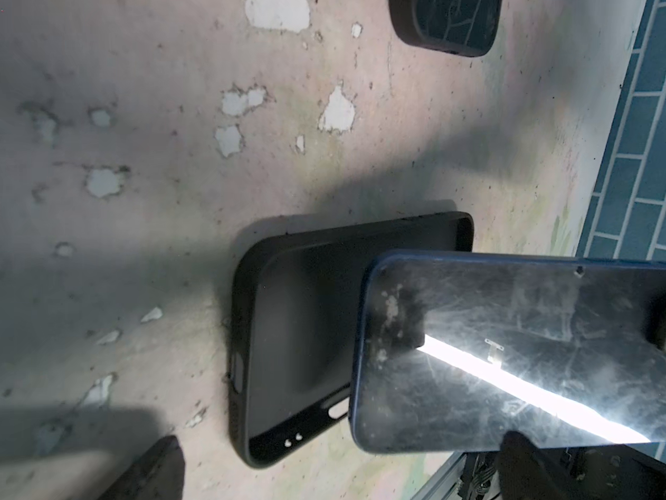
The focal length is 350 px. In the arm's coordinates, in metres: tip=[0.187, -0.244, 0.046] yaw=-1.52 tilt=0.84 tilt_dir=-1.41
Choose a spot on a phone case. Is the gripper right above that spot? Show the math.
Phone case: at (289, 337)
Where the gripper would land: (256, 384)
Error right in the image ≈ 0.013 m
Error up in the image ≈ 0.009 m
Image right, in the arm's axes = (cos(yaw), sin(yaw)) = (cos(-1.52), sin(-1.52)) = (0.051, -0.999)
Image up, in the arm's axes = (-sin(yaw), cos(yaw)) = (0.999, 0.051)
Move = error right × image right + error up × image up = 0.013 × (0.051, -0.999) + 0.009 × (0.999, 0.051) = (0.010, -0.013) m
Goal = tip + move = (0.187, -0.244) + (0.010, -0.013) = (0.197, -0.257) m
Distance to move = √(0.010² + (-0.013)²) = 0.016 m
Lined up (within 0.02 m)? 0.016 < 0.02, so yes
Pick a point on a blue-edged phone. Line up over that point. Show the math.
Blue-edged phone: at (524, 351)
Where the gripper would land: (256, 384)
Error right in the image ≈ 0.077 m
Error up in the image ≈ -0.003 m
Image right, in the arm's axes = (cos(yaw), sin(yaw)) = (cos(-1.52), sin(-1.52)) = (0.051, -0.999)
Image up, in the arm's axes = (-sin(yaw), cos(yaw)) = (0.999, 0.051)
Move = error right × image right + error up × image up = 0.077 × (0.051, -0.999) + (-0.003) × (0.999, 0.051) = (0.001, -0.077) m
Goal = tip + move = (0.187, -0.244) + (0.001, -0.077) = (0.188, -0.321) m
Distance to move = √(0.001² + (-0.077)²) = 0.077 m
Lined up before the move (within 0.02 m)? 0.077 ≥ 0.02, so no
